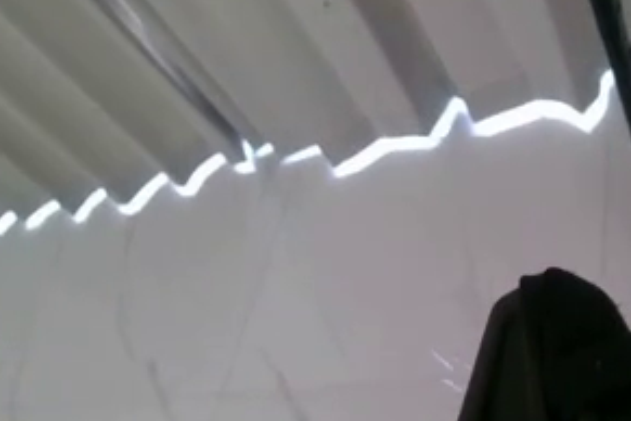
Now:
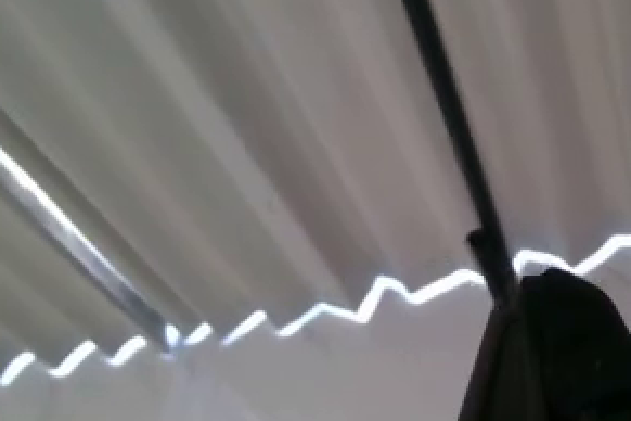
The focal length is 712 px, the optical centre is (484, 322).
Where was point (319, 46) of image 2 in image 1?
out of view
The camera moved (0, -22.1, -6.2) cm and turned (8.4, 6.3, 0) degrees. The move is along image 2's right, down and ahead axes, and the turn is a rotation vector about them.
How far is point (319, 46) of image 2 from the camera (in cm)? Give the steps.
Match in image 1: out of view, so can't triangulate
Estimated depth ≈ 121.4 cm
